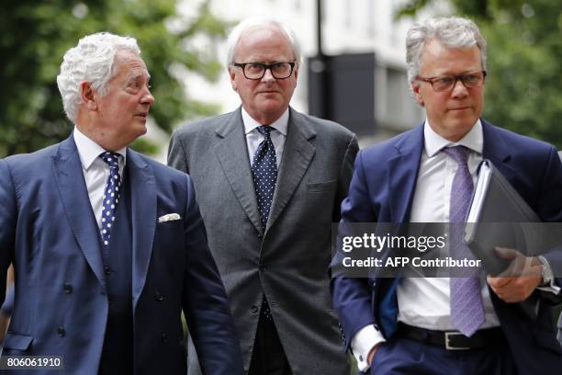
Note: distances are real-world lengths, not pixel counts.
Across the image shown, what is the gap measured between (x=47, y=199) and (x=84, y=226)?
22 centimetres

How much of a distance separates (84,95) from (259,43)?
1666 mm

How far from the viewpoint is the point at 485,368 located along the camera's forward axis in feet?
26.7

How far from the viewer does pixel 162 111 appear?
134 feet

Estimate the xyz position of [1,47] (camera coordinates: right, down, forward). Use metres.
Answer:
(-4.51, -2.26, 33.71)

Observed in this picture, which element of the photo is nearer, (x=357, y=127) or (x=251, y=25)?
(x=251, y=25)

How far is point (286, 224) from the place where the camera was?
415 inches

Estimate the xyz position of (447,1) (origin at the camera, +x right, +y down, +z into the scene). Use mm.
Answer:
(2334, -2604, 29276)

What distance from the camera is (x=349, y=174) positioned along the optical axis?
35.8 feet

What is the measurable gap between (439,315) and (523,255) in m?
0.51

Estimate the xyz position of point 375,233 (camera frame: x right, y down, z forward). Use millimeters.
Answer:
(387, 191, 8597)

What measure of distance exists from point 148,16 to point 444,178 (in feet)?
105

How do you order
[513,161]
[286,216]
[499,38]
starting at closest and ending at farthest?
1. [513,161]
2. [286,216]
3. [499,38]

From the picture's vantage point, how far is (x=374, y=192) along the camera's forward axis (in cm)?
866

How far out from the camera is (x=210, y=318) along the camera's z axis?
9168 millimetres

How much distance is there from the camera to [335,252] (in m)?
8.91

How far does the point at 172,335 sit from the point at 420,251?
48.8 inches

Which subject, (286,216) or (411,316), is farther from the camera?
(286,216)

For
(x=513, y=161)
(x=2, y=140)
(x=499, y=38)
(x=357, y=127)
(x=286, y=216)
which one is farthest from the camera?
(x=499, y=38)

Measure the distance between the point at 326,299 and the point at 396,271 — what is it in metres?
2.30

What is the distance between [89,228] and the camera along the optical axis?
28.6 feet

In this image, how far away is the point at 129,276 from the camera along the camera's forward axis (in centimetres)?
881

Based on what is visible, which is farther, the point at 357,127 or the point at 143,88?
the point at 357,127
